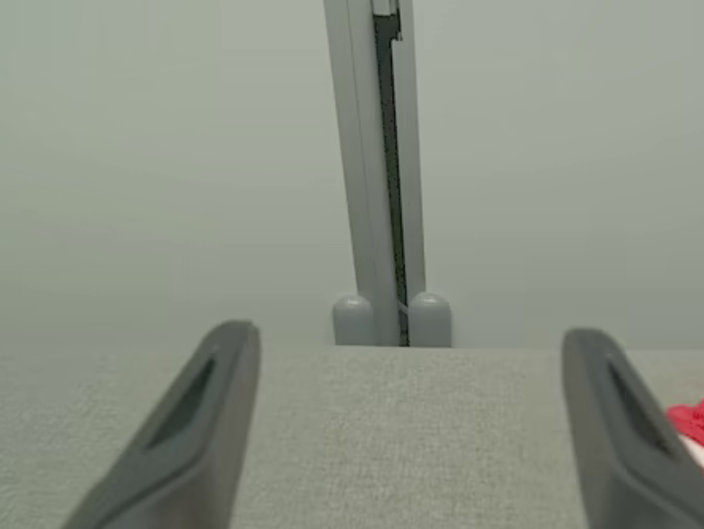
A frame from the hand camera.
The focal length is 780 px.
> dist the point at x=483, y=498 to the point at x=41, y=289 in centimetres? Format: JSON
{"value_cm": 60}
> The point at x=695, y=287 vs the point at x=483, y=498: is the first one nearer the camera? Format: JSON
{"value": false}
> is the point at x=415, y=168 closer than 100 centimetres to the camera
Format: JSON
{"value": true}
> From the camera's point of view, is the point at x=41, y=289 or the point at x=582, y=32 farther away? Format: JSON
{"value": "point at x=41, y=289"}
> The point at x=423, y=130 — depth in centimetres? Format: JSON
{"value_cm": 64}
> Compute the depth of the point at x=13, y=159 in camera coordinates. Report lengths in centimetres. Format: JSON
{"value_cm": 72}
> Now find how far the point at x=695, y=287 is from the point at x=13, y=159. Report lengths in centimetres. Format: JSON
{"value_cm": 61}
